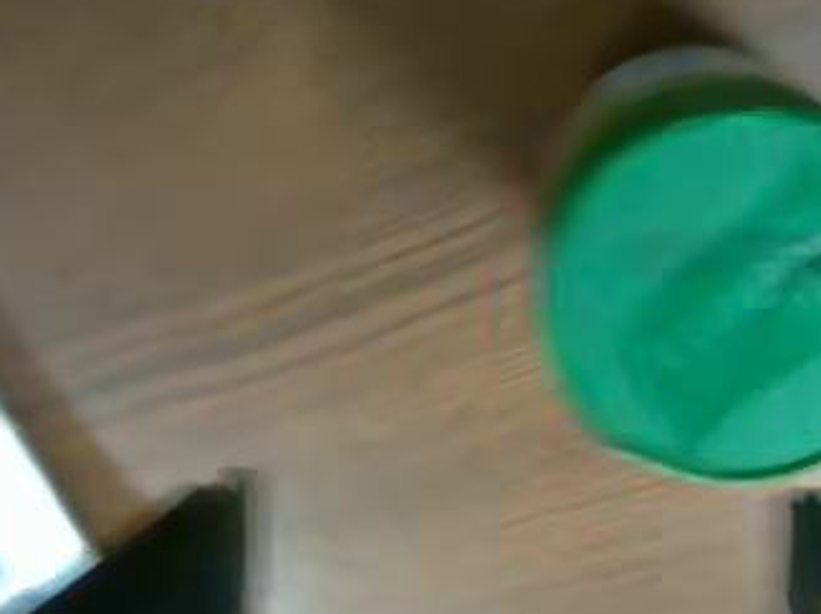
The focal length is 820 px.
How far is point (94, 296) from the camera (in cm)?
24.3
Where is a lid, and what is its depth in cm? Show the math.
Position in the image: (741, 289)
Edge pixels: (684, 474), (798, 94)
Size in pixels = √((798 - 684)² + (474 - 94)²) = 397 px
Physical size ≈ 7.1 cm
Distance = focal length × physical size / size in pixels = 820 × 7.1 / 397 = 14.7 cm
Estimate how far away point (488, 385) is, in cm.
23.8
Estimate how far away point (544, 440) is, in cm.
24.2
